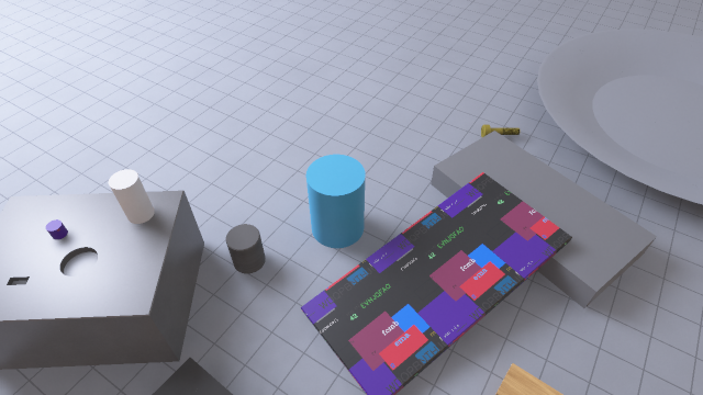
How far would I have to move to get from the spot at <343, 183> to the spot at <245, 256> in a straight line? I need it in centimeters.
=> 7.3cm
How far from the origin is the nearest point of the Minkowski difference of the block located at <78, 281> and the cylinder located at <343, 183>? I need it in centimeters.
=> 7.1cm
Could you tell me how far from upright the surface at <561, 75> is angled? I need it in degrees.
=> 66 deg
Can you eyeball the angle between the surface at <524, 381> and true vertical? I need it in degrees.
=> 90 deg
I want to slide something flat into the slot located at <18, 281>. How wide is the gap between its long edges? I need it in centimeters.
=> 0.5cm
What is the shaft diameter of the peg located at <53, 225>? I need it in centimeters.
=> 0.8cm
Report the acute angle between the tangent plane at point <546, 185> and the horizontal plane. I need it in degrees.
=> 0 deg
